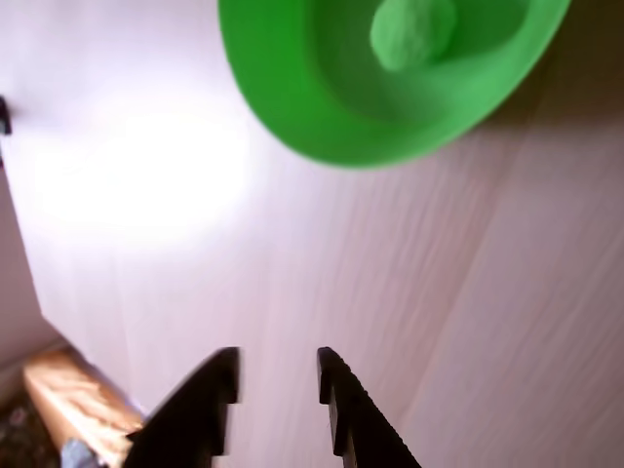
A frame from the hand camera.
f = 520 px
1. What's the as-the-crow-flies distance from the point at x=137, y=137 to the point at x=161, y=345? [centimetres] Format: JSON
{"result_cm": 22.6}
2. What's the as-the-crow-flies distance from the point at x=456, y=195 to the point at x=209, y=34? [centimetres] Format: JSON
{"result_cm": 18.1}
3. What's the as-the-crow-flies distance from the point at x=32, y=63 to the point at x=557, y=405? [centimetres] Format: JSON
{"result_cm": 50.8}
